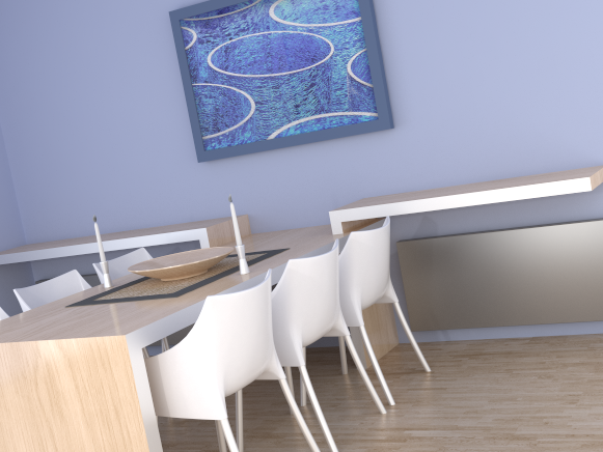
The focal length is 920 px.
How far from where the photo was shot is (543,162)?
15.2 ft

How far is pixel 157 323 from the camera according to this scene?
319 cm

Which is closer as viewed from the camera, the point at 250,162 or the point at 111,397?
the point at 111,397

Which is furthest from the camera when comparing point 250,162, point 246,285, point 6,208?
point 6,208

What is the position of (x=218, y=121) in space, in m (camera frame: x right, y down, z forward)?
(-0.49, -0.61, 5.38)

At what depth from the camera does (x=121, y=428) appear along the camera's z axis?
10.2ft

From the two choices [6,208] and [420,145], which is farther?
[6,208]

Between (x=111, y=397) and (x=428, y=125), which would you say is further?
(x=428, y=125)

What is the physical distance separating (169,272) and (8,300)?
102 inches

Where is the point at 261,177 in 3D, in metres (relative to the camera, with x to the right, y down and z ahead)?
(-0.24, -0.28, 5.40)

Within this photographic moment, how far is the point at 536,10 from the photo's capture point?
4.54m

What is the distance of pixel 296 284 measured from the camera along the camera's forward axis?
361 cm

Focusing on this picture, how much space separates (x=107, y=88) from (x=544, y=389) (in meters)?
3.31

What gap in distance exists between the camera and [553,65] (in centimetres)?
454

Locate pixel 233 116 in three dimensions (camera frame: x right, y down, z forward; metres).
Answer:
(-0.40, -0.63, 5.33)

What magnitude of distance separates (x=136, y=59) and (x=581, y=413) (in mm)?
3425

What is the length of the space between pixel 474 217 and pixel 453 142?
1.34 feet

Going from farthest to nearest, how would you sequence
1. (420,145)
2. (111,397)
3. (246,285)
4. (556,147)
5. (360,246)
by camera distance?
(420,145)
(556,147)
(360,246)
(246,285)
(111,397)

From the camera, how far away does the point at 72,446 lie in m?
3.24

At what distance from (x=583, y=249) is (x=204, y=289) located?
197 centimetres

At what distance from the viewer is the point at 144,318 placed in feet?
10.8

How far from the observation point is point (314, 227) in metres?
5.23

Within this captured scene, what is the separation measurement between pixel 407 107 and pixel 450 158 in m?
0.36
